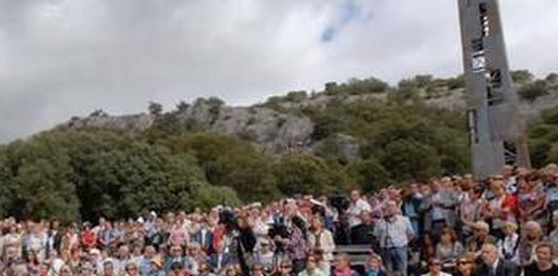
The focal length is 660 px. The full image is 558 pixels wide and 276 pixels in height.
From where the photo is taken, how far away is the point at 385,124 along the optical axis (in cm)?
5546

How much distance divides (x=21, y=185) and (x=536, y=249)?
27.1 metres

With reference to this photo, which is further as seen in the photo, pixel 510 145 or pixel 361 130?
pixel 361 130

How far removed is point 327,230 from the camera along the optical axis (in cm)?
1243

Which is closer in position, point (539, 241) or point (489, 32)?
point (539, 241)

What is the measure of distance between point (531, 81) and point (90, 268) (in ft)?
237

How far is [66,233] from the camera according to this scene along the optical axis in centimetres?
1506

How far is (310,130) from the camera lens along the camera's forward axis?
76233 millimetres

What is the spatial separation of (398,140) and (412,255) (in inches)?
1617

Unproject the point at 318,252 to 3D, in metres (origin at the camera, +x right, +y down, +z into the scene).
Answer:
(0.53, 1.69, 10.13)

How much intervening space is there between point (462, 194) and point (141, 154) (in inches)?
1036

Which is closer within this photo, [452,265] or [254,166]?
[452,265]

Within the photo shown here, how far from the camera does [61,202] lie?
1191 inches

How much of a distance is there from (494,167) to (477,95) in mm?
2004

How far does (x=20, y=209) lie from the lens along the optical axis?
99.4 ft

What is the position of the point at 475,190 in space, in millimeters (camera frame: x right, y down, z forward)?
(3342, 894, 12521)

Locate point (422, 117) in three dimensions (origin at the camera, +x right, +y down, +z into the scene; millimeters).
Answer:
(11333, -1720, 57091)

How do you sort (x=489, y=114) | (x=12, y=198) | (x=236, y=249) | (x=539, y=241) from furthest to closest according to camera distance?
(x=12, y=198) → (x=489, y=114) → (x=236, y=249) → (x=539, y=241)

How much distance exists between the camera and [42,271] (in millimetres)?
11401

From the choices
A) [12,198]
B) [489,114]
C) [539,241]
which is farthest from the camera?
[12,198]

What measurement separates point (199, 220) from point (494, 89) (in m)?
9.37

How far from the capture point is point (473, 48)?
64.8 feet

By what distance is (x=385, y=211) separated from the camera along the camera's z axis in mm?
11520
